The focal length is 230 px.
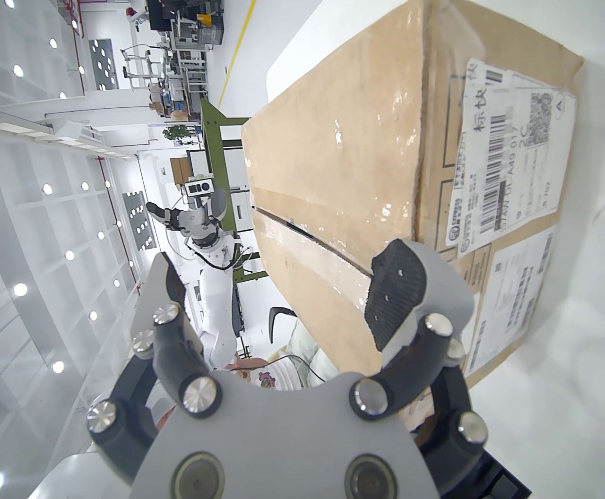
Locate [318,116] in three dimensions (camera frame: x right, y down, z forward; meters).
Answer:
(0.012, -0.075, 0.133)

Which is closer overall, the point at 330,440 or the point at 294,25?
the point at 330,440

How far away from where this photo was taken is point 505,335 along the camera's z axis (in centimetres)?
15.8

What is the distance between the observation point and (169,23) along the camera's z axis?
10.631 feet

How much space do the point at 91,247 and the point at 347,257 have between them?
7408 millimetres

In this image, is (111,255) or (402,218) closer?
(402,218)

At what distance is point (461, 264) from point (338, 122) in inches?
3.75

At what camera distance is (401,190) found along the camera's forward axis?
9.2cm

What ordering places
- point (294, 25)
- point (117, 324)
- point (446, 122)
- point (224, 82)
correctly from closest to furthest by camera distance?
point (446, 122) < point (294, 25) < point (224, 82) < point (117, 324)

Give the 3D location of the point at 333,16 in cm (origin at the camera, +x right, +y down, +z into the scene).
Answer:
(5.5, -34.7, 32.0)

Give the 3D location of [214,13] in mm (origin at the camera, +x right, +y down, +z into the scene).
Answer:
(-1250, -3429, 3090)

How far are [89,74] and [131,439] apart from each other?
7918 millimetres

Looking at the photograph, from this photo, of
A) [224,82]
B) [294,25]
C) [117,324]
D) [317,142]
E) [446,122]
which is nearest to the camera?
[446,122]

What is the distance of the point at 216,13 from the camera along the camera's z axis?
10.157ft

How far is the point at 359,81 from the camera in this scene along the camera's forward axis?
97 mm

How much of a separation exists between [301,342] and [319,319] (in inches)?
28.49

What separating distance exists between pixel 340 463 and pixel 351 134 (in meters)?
0.121

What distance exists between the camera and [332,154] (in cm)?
13.0

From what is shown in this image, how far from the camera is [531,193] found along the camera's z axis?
0.114 metres

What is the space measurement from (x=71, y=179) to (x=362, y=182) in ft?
24.450

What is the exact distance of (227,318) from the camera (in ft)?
1.708

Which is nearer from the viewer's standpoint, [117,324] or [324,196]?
[324,196]

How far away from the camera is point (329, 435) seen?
1.89 inches
